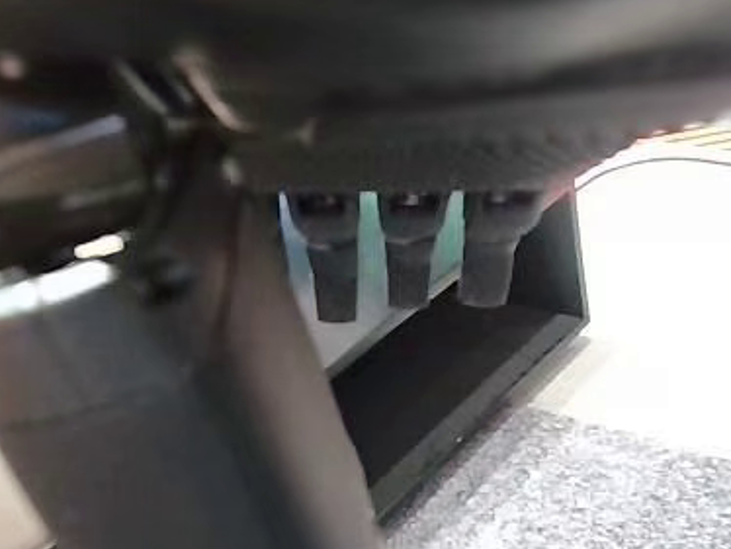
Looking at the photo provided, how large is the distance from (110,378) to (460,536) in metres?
0.52

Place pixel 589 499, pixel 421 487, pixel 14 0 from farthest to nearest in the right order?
pixel 421 487, pixel 589 499, pixel 14 0

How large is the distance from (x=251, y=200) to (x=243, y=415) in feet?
0.08

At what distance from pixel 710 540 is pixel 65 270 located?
524mm

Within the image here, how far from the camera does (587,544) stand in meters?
0.47

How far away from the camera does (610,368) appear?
65.3 cm

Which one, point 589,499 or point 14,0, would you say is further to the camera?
point 589,499

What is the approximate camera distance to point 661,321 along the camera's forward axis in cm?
70.0

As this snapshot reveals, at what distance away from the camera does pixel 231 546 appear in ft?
0.23

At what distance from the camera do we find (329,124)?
0.213ft

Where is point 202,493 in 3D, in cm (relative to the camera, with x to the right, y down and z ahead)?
(-1.9, 2.6, 6.7)

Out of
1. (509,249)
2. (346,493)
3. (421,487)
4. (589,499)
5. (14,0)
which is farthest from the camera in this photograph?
(421,487)

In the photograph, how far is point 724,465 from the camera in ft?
1.62

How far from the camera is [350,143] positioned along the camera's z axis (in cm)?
6.6

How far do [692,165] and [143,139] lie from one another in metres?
1.14

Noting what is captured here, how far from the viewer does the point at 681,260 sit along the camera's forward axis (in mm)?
799

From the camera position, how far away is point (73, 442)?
62 millimetres

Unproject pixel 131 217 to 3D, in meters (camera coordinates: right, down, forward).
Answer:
(-0.025, -0.006, 0.063)

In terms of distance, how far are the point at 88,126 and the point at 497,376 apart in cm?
61.2

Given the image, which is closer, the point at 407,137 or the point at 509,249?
the point at 407,137

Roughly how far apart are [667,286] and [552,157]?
771mm

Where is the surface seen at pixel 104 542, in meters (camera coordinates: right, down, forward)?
(-0.032, 0.033, 0.068)

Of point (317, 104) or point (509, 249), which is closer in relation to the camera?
point (317, 104)
